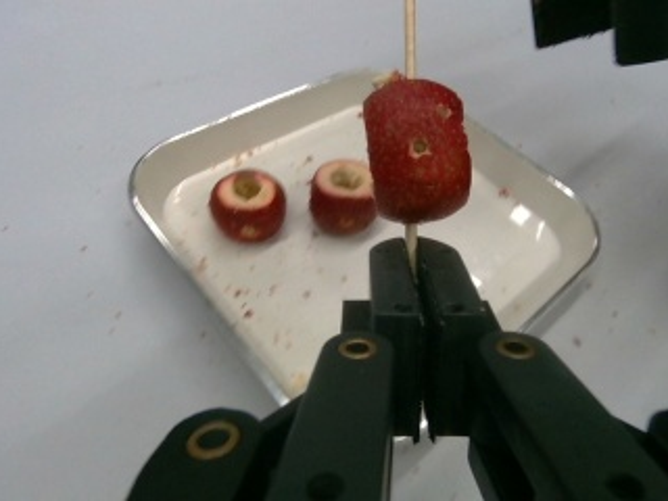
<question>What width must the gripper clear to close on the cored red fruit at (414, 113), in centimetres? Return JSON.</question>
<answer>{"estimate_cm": 1.8}</answer>
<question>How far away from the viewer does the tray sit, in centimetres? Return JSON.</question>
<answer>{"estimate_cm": 17.0}</answer>
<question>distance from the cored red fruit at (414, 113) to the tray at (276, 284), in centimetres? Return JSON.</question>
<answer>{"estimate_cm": 10.3}</answer>
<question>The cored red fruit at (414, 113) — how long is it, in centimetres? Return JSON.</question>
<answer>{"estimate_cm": 2.7}</answer>
